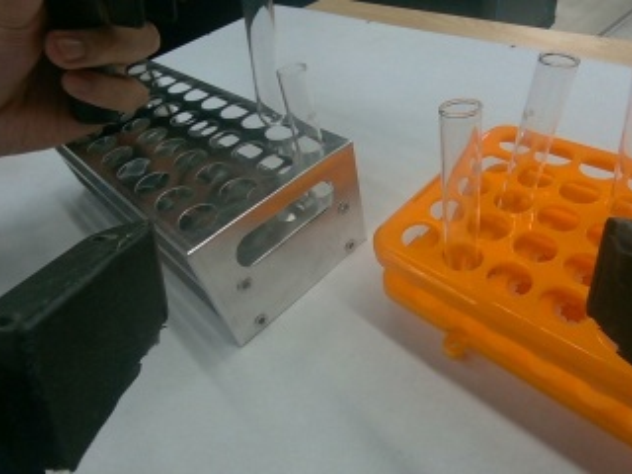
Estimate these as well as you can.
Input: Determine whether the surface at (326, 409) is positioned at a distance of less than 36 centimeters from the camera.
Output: Yes.
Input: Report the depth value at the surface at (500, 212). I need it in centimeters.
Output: 19.8
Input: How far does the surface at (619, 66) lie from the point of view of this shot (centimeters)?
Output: 36.3
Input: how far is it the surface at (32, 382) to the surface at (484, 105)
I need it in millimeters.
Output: 374
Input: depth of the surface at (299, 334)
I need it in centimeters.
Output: 23.2
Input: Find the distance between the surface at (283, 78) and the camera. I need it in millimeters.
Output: 207
